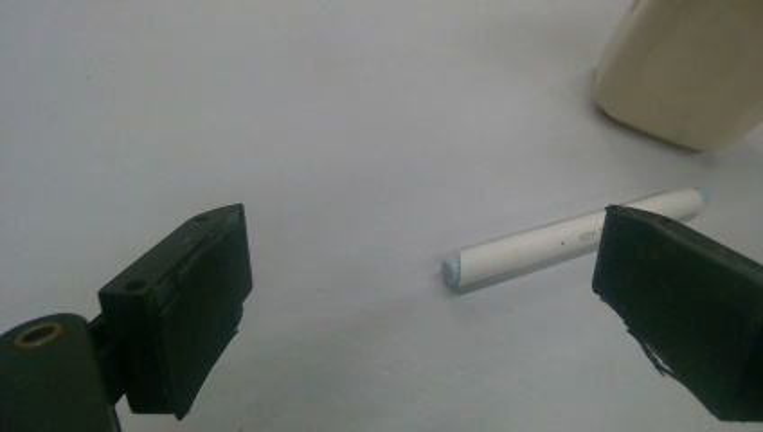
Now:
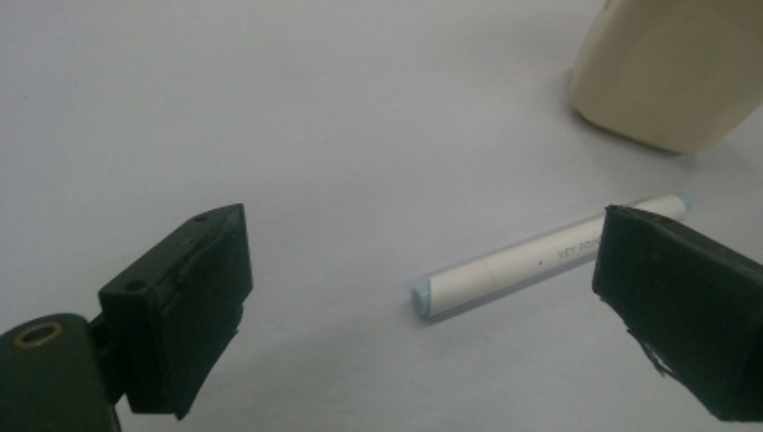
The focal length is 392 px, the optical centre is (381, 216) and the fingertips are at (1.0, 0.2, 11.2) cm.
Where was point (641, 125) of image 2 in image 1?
[663, 122]
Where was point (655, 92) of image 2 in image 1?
[678, 91]
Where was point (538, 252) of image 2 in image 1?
[561, 235]
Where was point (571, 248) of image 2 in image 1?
[591, 232]
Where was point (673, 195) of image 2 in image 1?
[692, 189]
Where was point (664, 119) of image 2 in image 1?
[686, 117]
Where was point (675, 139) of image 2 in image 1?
[695, 137]
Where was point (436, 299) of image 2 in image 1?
[465, 272]
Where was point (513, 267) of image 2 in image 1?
[537, 246]
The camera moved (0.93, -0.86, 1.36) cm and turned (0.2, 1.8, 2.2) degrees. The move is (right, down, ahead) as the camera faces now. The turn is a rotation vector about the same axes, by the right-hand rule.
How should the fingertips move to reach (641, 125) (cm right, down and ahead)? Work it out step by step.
Match in image 1: (663, 122)
Lens distortion: small
With the camera's turn undone = (663, 122) rotated by (-0.2, -1.8, -2.2) degrees = (641, 115)
Disparity in y = 115 − 125 = -10 px
Pixels from centre = 115 − 216 = -101 px
Depth = (focal length × move down − pixels from centre × move ahead) ÷ disparity = (392 × (-0.86) − (-101) × 1.36) ÷ (-10) = (-337.12 − (-137.36)) ÷ (-10) = -199.76 ÷ (-10) = 20.0 cm
Right of the camera = (x − centre x) × depth ÷ focal length = (641 − 381) × 20.0 ÷ 392 = 13.3 cm
Down from the camera = (y − centre y) × depth ÷ focal length = (125 − 216) × 20.0 ÷ 392 = -4.6 cm
From the fingertips = (right, down, depth) − fingertips = (13.3, -4.6, 20.0) − (1.0, 0.2, 11.2) = (12.3, -4.8, 8.8) cm
Would closing now pinch that exact spot? no
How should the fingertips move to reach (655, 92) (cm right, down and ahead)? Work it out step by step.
Match in image 1: (678, 91)
Lens distortion: small
With the camera's turn undone = (678, 91) rotated by (-0.2, -1.8, -2.2) degrees = (654, 85)
Disparity in y = 85 − 92 = -7 px, too small to triangulate
Depth by eye ≈ 19.3 cm
Right of the camera ≈ 13.7 cm
Down from the camera ≈ -6.2 cm
From the fingertips = (right, down, depth) − fingertips = (13.7, -6.2, 19.3) − (1.0, 0.2, 11.2) = (12.7, -6.4, 8.1) cm
Would closing now pinch that exact spot? no
